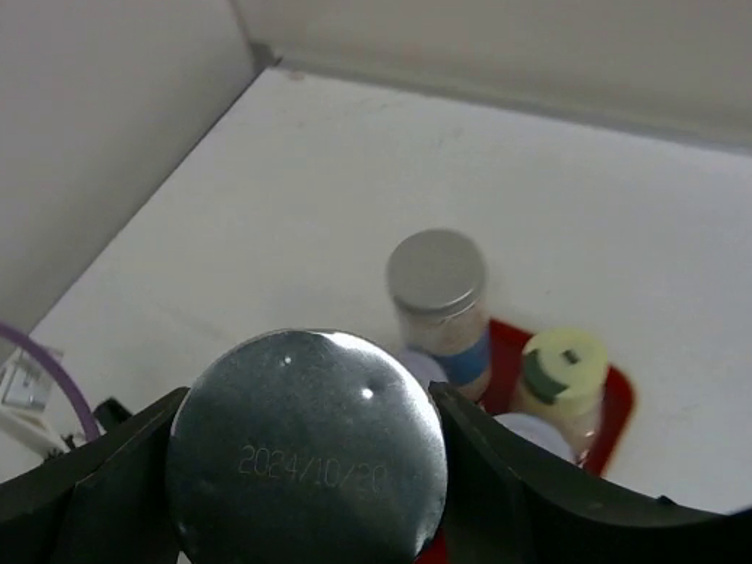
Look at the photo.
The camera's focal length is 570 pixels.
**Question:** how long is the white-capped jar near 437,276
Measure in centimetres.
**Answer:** 9.3cm

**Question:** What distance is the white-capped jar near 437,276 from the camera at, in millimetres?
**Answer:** 343mm

